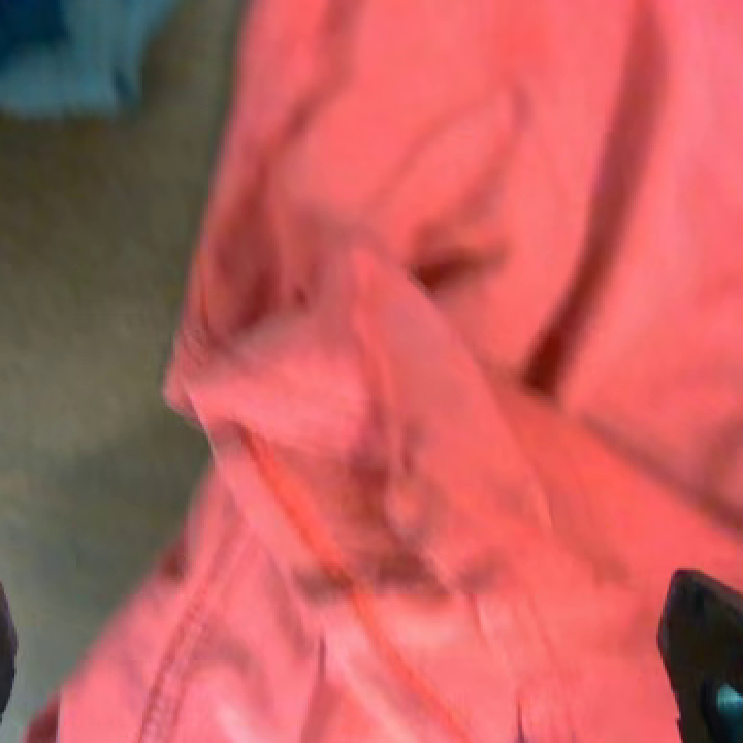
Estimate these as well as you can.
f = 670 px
From the jaws, how far left or right is the wrinkled orange cloth at x=591, y=341? Roughly is fine. Spell it out.

right nine centimetres

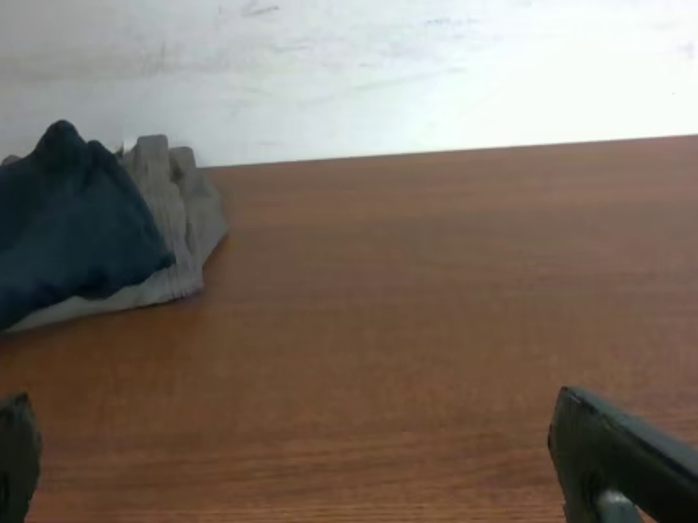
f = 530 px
From the jaws, how far left or right is the grey garment at x=178, y=191? Roughly is fine. Spell it out.

left twelve centimetres

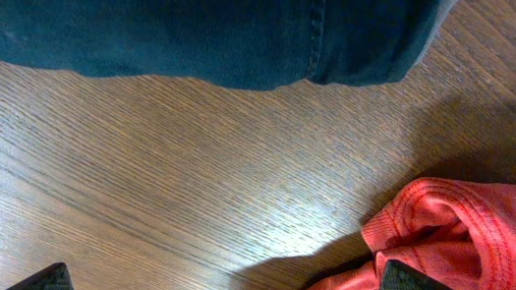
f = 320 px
From the jaws, how far left or right is the wrinkled orange cloth at x=456, y=227? Roughly is fine. Spell it out.

right twelve centimetres

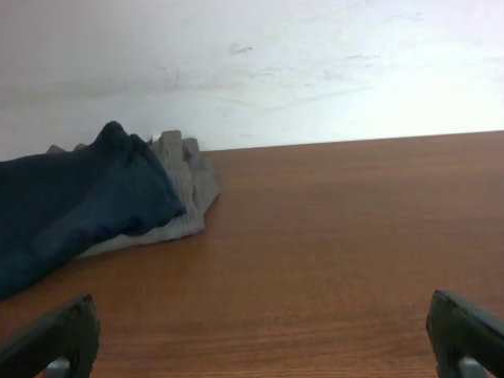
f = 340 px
From the jaws, how far left or right is the grey garment at x=188, y=167? Roughly is fine. Spell it out.

left twelve centimetres

